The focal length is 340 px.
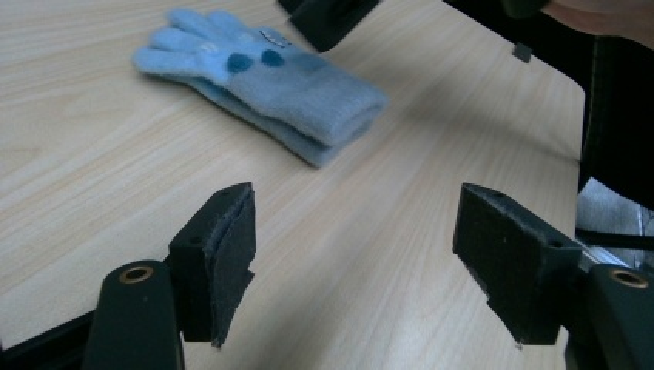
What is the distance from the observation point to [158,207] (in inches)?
5.40

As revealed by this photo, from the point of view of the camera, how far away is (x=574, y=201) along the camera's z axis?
0.233 m

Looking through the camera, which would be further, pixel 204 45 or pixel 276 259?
pixel 204 45

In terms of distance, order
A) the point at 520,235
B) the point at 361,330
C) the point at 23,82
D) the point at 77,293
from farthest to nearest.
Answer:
the point at 23,82
the point at 361,330
the point at 77,293
the point at 520,235

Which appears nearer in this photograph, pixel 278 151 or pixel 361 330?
pixel 361 330

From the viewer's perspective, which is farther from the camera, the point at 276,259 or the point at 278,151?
the point at 278,151

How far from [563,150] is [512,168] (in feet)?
0.259

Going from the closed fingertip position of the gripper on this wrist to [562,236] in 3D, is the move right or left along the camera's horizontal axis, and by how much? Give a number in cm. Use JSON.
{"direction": "right", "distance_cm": 3.9}

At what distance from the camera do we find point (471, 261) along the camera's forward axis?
0.293 feet

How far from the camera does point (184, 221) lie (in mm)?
137

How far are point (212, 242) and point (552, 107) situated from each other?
1.186 ft

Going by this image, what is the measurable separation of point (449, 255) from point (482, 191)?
0.089 meters

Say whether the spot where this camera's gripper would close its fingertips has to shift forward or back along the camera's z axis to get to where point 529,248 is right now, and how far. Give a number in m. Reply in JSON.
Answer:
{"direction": "back", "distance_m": 0.044}

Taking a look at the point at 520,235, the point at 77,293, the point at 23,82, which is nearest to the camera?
the point at 520,235

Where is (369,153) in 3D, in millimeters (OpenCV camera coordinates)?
(25, -19, 198)

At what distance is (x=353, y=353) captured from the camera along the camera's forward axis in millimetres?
125

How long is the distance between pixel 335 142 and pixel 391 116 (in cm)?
7.5

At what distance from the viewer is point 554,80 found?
0.365 m

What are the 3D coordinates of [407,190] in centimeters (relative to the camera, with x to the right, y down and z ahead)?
(4.5, 0.3, 18.8)

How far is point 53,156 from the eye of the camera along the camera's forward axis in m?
0.137

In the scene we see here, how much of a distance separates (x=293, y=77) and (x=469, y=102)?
16.6 centimetres

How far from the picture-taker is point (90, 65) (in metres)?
0.174

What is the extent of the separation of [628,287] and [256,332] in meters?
0.105

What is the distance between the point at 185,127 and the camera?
0.550 feet

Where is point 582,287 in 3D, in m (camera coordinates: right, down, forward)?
(0.050, 0.020, 0.066)

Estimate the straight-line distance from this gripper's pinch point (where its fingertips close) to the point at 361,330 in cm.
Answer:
5.3

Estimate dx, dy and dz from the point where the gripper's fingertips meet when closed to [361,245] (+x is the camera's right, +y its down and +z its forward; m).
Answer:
(0.006, 0.021, 0.042)
